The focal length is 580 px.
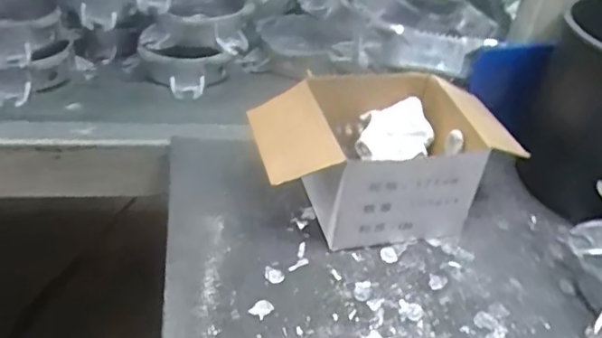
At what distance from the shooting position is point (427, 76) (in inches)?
23.72

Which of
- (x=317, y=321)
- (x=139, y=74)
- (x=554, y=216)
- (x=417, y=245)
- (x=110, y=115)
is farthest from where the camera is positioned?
(x=139, y=74)

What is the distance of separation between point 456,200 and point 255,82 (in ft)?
1.24

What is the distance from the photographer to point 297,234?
1.747 feet

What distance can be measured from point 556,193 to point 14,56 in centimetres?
63.8

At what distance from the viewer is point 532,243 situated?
0.56 metres

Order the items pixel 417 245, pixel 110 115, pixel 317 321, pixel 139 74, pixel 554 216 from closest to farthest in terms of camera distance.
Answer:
pixel 317 321
pixel 417 245
pixel 554 216
pixel 110 115
pixel 139 74

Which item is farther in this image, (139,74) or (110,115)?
(139,74)

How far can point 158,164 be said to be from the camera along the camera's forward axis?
0.65m

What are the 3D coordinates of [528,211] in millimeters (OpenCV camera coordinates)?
(232, 44, 589)

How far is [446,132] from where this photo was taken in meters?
0.55

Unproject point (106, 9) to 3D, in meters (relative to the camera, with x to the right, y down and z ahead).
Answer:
(-0.256, -0.209, 0.758)

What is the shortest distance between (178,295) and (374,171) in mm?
187

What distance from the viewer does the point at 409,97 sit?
597 millimetres

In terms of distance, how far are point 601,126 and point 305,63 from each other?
1.233 ft

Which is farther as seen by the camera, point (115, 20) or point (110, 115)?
point (115, 20)

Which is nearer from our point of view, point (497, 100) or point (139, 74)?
point (497, 100)

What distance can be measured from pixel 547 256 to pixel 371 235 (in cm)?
17.2

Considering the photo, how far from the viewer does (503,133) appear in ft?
1.82

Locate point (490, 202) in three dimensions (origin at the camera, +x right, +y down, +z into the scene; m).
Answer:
(0.196, 0.035, 0.598)

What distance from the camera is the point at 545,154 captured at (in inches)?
23.20

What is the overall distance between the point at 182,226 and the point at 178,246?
0.03 m

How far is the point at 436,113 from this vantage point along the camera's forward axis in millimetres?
571
